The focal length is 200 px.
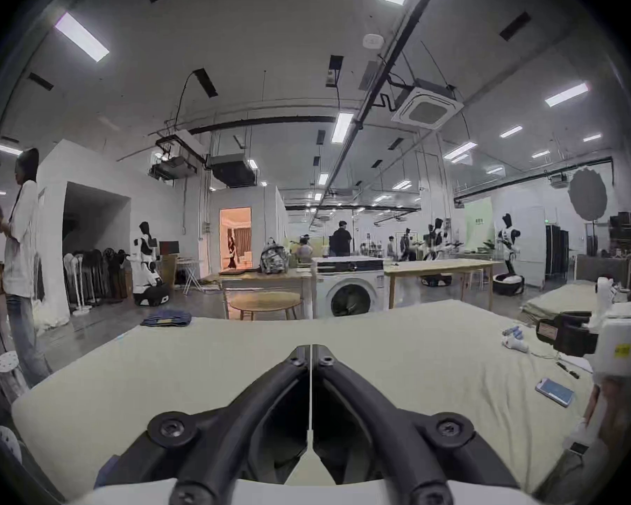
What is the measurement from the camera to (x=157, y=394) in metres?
0.335

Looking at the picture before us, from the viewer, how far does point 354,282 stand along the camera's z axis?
5.283ft

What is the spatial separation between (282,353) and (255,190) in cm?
642.6

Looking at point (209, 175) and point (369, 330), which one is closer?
point (369, 330)

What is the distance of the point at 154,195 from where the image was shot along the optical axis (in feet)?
13.679

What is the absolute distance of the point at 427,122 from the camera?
9.485 ft

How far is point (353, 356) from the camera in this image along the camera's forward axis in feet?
2.155

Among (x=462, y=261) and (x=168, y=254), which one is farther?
(x=168, y=254)

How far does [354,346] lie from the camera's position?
730 millimetres

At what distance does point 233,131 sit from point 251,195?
2.603 m

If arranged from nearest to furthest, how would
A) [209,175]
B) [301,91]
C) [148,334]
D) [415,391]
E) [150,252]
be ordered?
1. [415,391]
2. [148,334]
3. [150,252]
4. [301,91]
5. [209,175]

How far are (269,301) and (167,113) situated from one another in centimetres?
659.0

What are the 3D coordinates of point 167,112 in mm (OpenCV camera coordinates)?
(-4425, -4325, 3905)

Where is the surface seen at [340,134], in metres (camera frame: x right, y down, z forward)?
(0.556, -2.585, 3.875)

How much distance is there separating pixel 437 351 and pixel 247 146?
27.666ft

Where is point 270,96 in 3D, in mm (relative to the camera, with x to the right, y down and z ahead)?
(-1201, -4391, 4410)

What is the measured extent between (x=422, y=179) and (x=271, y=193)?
545.3 cm

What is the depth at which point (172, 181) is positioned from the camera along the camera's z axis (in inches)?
204.87

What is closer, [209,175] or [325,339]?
[325,339]

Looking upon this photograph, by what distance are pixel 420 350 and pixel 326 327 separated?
0.472m

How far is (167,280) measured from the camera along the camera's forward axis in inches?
154.25

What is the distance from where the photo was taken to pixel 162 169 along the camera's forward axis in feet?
13.942

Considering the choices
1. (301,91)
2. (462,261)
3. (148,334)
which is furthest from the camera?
(301,91)
